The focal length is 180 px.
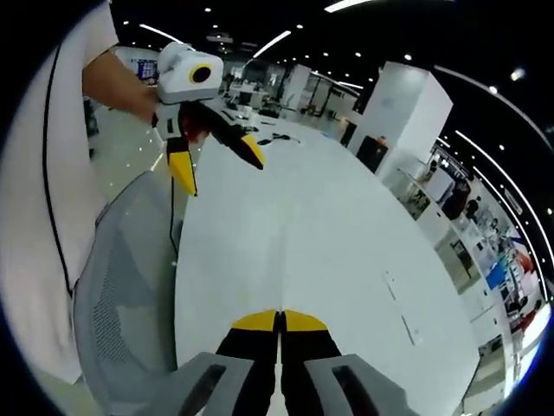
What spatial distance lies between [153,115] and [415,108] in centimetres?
305.8

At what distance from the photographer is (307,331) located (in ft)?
0.258

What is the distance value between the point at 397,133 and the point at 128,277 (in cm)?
311.5

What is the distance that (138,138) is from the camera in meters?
2.658

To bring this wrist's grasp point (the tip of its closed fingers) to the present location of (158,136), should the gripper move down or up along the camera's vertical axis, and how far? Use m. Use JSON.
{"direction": "up", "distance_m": 0.150}

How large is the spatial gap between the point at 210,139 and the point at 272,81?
5.878 metres

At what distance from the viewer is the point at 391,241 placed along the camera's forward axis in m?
0.654

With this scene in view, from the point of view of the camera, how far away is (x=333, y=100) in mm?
5100

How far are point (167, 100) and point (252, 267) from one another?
356mm

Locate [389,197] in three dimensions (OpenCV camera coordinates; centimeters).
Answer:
(71.8, -16.2, 101.5)

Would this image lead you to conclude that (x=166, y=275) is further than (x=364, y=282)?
No

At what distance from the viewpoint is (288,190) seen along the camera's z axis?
671 mm

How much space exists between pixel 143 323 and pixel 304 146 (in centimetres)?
120.0

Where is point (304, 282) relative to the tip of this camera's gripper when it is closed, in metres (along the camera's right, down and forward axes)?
(0.051, 0.085, 0.281)

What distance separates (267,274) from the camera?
39.6 centimetres

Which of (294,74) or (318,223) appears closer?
(318,223)

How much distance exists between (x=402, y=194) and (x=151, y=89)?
12.058 ft

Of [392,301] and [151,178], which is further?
[392,301]

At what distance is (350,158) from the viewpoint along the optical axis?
4.355 ft

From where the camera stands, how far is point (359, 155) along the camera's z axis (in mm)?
2611

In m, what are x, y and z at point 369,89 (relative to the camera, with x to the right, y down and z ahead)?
(1.840, -2.667, 2.612)

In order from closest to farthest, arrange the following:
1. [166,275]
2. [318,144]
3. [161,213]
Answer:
1. [166,275]
2. [161,213]
3. [318,144]

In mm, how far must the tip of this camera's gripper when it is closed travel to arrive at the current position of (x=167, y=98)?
246

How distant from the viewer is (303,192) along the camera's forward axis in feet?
2.265

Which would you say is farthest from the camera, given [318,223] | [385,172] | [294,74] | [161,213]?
[294,74]

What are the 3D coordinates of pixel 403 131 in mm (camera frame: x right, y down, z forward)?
(1859, -1341, 1973)

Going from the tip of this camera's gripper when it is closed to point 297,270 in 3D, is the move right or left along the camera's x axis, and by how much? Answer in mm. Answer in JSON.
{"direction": "right", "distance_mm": 36}
